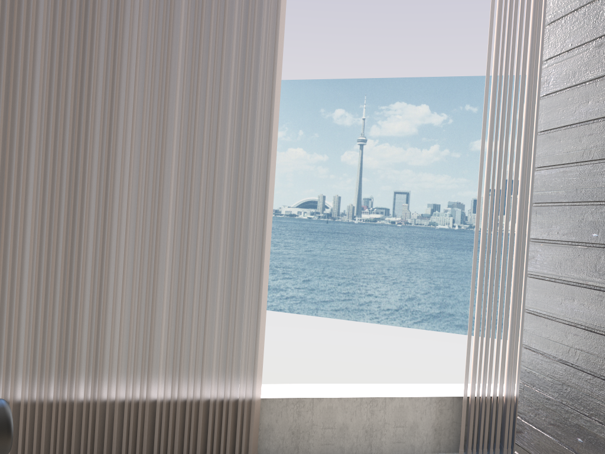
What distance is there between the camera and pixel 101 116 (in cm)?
199

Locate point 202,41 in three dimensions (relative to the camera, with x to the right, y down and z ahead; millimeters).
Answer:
(-391, -727, 2056)

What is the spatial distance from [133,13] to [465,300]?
2993 centimetres

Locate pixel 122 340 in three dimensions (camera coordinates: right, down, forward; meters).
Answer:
(-0.70, 0.44, 2.02)

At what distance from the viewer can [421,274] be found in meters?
30.6

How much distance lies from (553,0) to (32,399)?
2376 mm

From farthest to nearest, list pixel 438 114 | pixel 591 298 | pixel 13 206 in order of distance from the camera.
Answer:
1. pixel 438 114
2. pixel 13 206
3. pixel 591 298

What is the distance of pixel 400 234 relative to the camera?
30.9 m

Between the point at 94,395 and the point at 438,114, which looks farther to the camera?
the point at 438,114

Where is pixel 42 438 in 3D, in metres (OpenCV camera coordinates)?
(-0.98, 0.80, 1.98)

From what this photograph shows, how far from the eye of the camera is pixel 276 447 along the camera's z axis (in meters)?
2.25

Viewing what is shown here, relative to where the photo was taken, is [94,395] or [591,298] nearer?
[591,298]

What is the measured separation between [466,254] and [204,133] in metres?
29.4

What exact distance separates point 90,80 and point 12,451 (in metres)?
1.42

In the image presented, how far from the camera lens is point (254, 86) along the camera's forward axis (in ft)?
6.95

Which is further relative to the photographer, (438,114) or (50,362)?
(438,114)

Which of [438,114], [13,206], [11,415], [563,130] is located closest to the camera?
[11,415]

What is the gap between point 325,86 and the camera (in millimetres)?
32422

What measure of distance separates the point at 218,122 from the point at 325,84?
31.5 m

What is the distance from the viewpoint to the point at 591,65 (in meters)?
1.62

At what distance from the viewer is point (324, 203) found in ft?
106

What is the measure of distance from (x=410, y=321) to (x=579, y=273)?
30106 mm

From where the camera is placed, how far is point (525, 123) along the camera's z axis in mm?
2388
